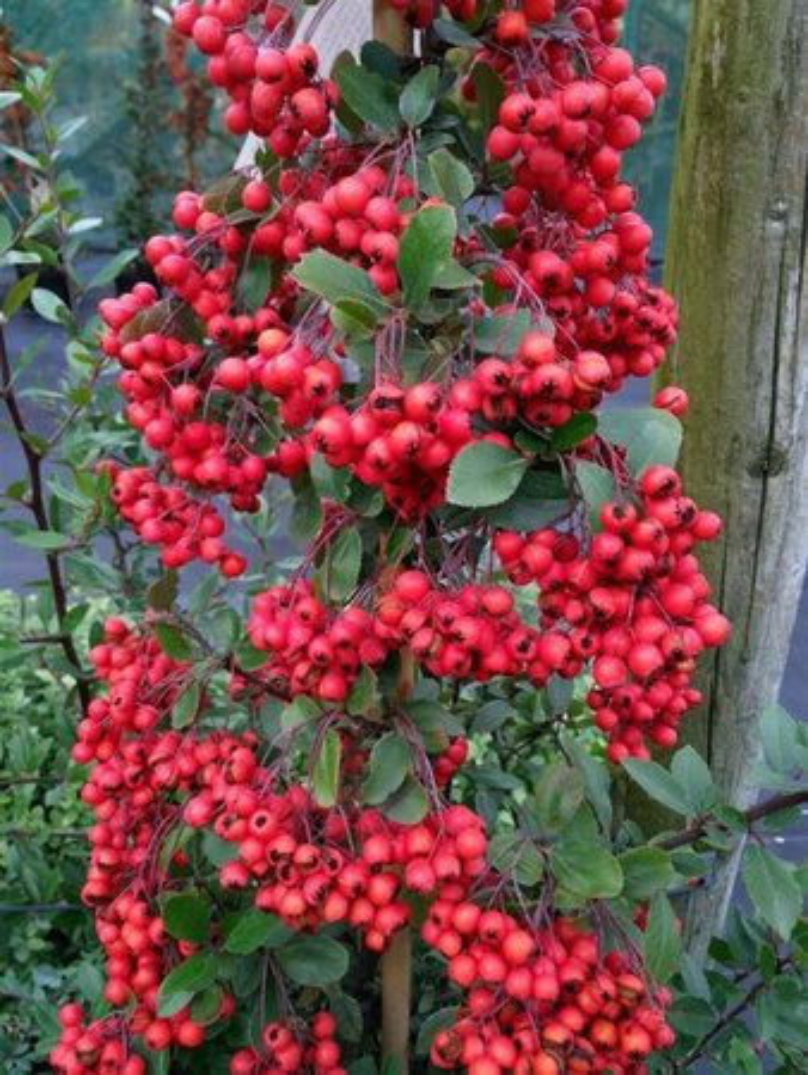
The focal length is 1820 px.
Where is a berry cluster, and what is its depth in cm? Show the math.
Location: (331, 854)
Opposite edges: (185, 820), (469, 882)
Span in pixels = √((469 - 185)² + (882 - 820)²) = 291 px
True span ≈ 7.5 cm
Distance = focal length · true span / span in pixels = 1820 · 7.5 / 291 = 46.9 cm
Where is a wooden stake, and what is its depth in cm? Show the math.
Location: (402, 937)
Opposite edges: (383, 1), (402, 1071)
Span in pixels = √((402 - 383)² + (1071 - 1)²) = 1070 px
True span ≈ 32.6 cm
Distance = focal length · true span / span in pixels = 1820 · 32.6 / 1070 = 55.5 cm
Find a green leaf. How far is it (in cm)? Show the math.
Location: (426, 252)
Opposite edges: (409, 309), (441, 206)
Span in pixels = √((441 - 409)² + (309 - 206)²) = 108 px
True span ≈ 2.5 cm
Distance = focal length · true span / span in pixels = 1820 · 2.5 / 108 = 42.1 cm
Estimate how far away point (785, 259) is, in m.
0.582
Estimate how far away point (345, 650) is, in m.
0.462
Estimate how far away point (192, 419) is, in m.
0.468
